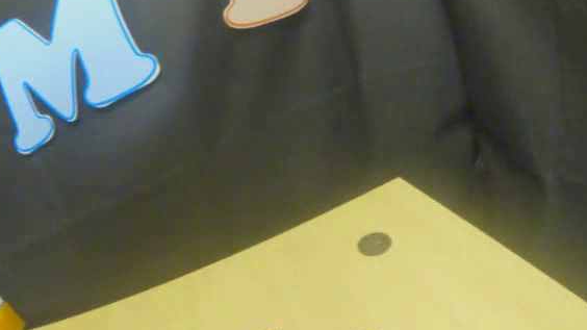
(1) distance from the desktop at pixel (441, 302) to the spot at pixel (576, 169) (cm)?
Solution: around 34.4 cm
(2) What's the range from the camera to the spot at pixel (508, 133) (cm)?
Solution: around 56.2 cm
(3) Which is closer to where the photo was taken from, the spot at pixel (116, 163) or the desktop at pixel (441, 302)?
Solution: the desktop at pixel (441, 302)
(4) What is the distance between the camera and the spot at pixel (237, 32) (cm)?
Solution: around 53.2 cm
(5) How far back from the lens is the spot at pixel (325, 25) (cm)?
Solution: around 58.2 cm
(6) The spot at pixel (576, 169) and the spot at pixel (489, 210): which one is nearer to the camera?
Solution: the spot at pixel (576, 169)
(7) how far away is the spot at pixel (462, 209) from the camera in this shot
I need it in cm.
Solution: around 76.9 cm
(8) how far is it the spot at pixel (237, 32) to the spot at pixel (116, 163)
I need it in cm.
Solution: around 32.5 cm
